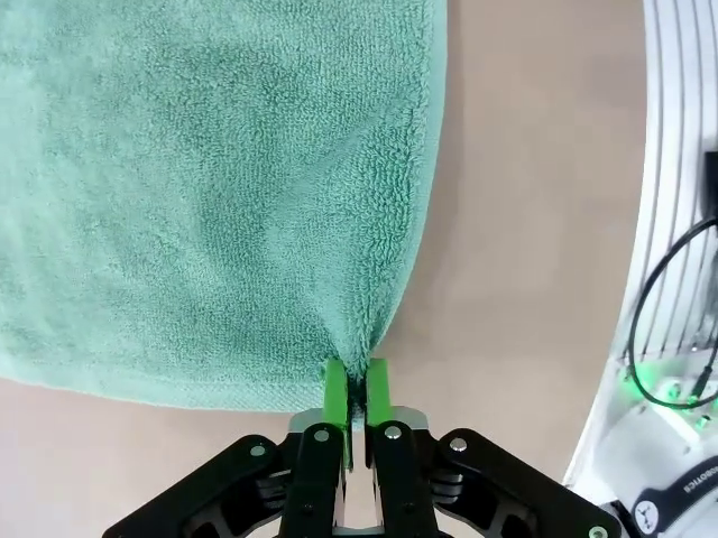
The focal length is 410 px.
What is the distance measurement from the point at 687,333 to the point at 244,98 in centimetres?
47.8

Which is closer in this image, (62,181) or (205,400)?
(62,181)

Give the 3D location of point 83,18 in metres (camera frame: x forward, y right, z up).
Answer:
(0.109, -0.107, 0.101)

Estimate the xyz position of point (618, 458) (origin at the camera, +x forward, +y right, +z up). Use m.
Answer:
(0.348, 0.285, -0.199)

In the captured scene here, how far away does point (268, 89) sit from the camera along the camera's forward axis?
0.13 metres

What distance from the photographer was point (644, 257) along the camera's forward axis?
31.6 centimetres

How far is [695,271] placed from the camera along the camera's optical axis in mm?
320

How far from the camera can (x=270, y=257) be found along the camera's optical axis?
0.497ft

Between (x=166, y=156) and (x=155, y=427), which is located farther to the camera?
(x=155, y=427)

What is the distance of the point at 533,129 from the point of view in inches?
5.71

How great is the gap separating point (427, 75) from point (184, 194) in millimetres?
98

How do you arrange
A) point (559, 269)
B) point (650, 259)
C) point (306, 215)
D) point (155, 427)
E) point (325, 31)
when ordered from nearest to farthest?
point (325, 31) < point (306, 215) < point (559, 269) < point (155, 427) < point (650, 259)

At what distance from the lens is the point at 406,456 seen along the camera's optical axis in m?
0.10

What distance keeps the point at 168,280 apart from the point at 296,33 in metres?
0.11

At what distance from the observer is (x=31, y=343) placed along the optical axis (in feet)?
0.53

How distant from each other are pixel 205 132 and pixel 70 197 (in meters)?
0.07

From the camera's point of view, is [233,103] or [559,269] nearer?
[233,103]

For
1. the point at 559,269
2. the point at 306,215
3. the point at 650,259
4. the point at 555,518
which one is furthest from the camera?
the point at 650,259

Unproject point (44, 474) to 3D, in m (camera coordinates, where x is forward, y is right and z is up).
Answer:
(0.217, -0.240, -0.152)

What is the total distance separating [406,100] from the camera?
131mm

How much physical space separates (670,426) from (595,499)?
17.5cm

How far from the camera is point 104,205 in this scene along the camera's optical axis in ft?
0.46

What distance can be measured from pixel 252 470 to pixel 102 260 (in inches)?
4.46
